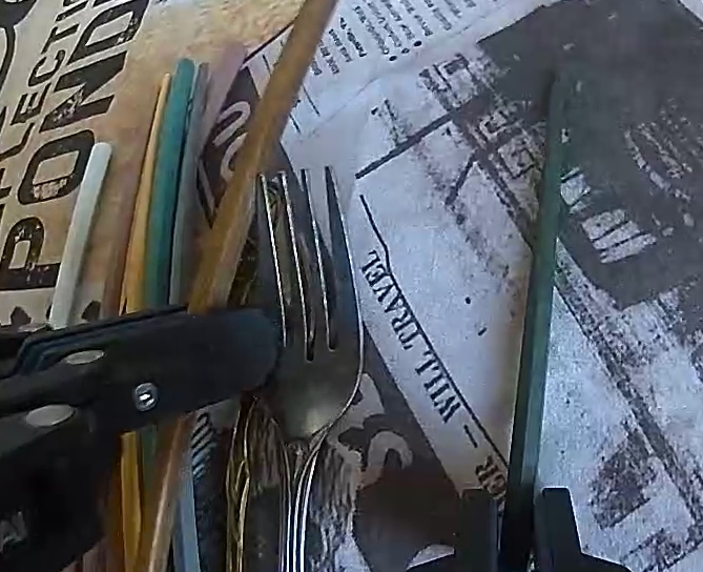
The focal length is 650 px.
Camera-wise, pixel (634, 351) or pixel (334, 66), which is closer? Pixel (634, 351)
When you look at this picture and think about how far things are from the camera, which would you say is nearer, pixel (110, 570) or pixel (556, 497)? Pixel (556, 497)
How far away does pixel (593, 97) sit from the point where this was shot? ~14.3cm
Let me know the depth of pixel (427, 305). ~14.2cm
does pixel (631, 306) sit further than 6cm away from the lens Yep
